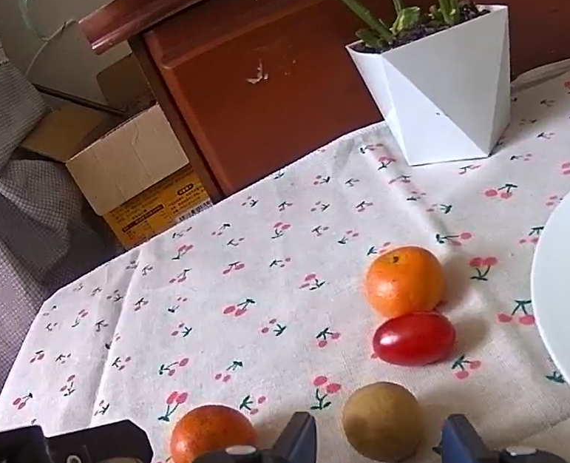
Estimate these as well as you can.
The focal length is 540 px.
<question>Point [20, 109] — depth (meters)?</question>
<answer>The depth is 0.569 m.</answer>
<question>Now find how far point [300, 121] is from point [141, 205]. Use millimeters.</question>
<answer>They're about 239 mm apart.</answer>
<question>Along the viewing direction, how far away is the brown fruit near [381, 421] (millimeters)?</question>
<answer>It's about 158 mm away.</answer>
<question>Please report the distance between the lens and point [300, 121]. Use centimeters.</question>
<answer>Point [300, 121] sits about 40.3 cm away.</answer>
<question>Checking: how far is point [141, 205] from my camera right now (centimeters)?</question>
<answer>Roughly 57.1 cm.</answer>
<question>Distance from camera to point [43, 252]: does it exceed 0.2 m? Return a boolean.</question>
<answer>True</answer>
